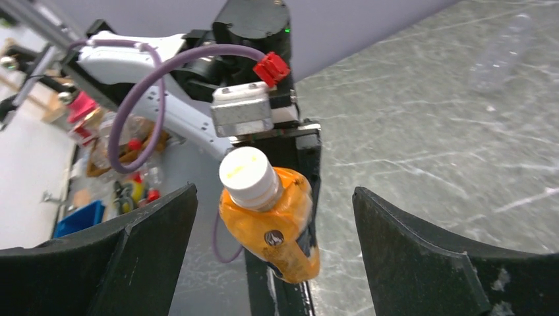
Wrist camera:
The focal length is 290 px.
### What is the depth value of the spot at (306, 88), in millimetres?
787 millimetres

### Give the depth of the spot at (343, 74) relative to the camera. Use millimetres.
752 millimetres

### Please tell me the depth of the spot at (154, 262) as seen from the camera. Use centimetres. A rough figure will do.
10 centimetres

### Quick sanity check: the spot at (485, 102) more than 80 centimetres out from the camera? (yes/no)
no

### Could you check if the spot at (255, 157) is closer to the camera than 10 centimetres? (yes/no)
no

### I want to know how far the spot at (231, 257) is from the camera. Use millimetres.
613 millimetres

